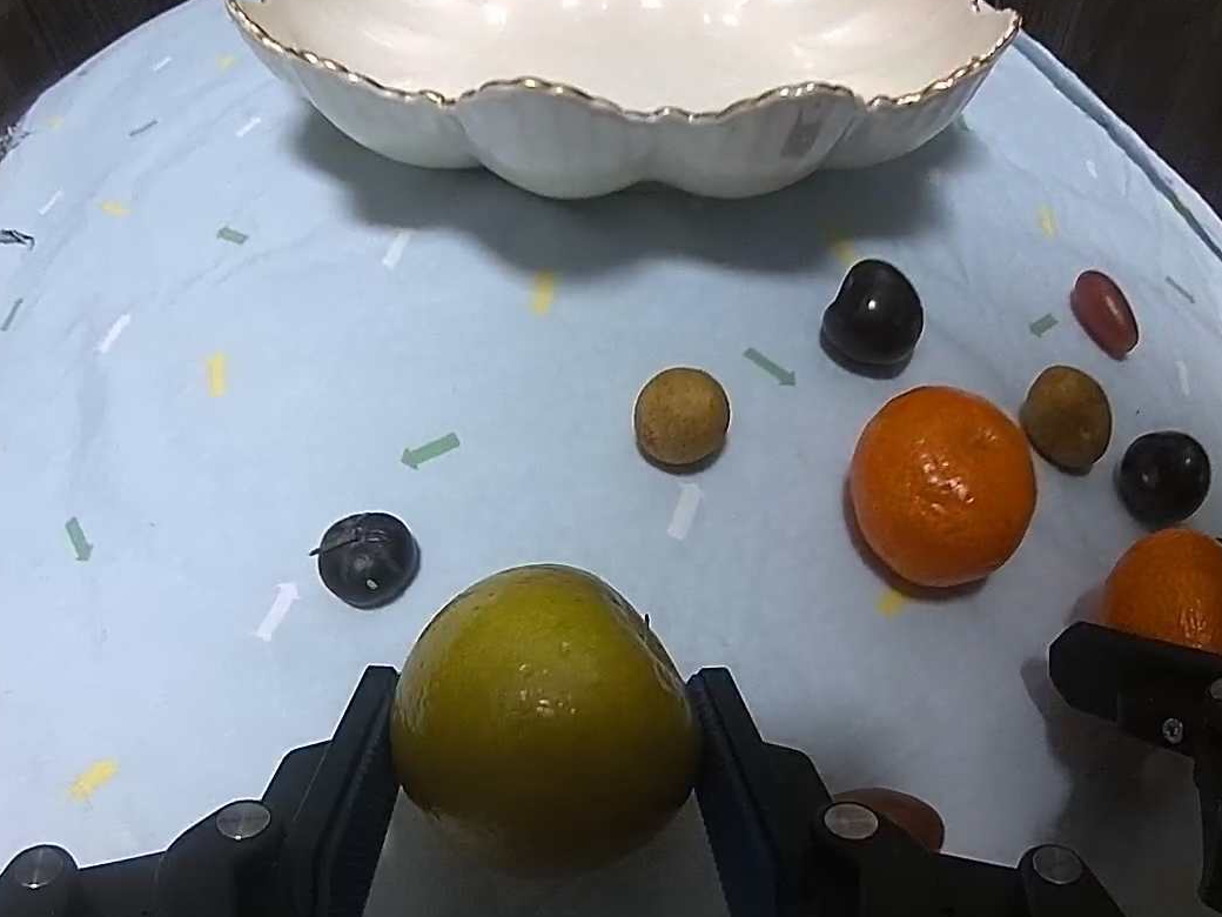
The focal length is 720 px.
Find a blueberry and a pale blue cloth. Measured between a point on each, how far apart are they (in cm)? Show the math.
Blueberry: pixel (369, 561), depth ≈ 15.1 cm
Pale blue cloth: pixel (202, 524), depth ≈ 16.7 cm
Difference in the image plane ≈ 4.9 cm
Depth difference = 16.7 − 15.1 = 1.6 cm
Straight-line distance = √(difference in the image plane² + depth difference²) = √(4.9² + 1.6²) = 5.2 cm
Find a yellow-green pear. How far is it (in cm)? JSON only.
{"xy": [539, 736], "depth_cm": 8.9}
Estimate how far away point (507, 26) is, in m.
0.264
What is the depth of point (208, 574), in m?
0.161
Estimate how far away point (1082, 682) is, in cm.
11.3
